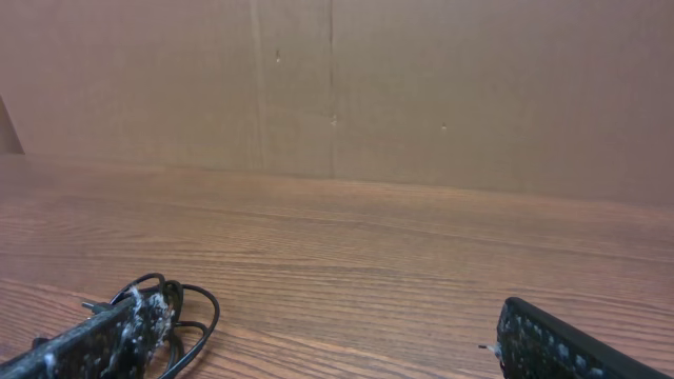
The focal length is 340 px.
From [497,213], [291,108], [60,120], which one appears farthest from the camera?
[60,120]

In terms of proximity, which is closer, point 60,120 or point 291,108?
point 291,108

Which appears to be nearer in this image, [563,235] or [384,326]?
[384,326]

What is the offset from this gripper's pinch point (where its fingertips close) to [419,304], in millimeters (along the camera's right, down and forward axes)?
(89, 86, 258)

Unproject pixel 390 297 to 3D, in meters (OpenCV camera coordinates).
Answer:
(0.060, 0.117, 0.364)

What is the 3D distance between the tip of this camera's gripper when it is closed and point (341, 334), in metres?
0.248

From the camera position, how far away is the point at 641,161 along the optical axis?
0.517 m

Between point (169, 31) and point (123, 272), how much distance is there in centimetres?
45.5

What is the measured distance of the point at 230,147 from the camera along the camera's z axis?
70.0cm

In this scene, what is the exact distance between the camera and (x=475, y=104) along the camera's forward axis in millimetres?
547

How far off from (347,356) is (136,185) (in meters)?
0.554

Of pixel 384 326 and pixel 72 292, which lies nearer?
pixel 384 326

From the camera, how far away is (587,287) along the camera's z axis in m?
0.367

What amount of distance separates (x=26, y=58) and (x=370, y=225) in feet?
2.768

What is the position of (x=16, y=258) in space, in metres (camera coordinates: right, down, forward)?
(-0.419, 0.093, 0.447)

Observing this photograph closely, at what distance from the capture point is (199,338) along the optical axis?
12.66 inches

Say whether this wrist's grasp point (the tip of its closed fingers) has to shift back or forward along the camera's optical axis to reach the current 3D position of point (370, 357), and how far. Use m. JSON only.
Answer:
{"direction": "forward", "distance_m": 0.202}

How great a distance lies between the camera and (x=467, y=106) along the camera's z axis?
55.2 cm

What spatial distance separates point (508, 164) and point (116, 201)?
0.677 m

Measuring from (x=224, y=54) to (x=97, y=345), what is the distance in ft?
2.095

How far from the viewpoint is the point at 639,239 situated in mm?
446

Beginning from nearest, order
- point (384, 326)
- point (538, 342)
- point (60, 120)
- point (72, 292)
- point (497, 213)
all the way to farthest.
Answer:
point (538, 342) < point (384, 326) < point (72, 292) < point (497, 213) < point (60, 120)

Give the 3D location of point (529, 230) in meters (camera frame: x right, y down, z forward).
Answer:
(0.274, 0.059, 0.475)

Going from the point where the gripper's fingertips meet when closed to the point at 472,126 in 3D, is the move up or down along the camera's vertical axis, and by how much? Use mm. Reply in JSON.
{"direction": "up", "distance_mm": 135}

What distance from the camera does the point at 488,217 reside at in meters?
0.509

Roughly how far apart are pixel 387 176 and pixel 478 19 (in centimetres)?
28.8

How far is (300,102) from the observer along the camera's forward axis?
24.50 inches
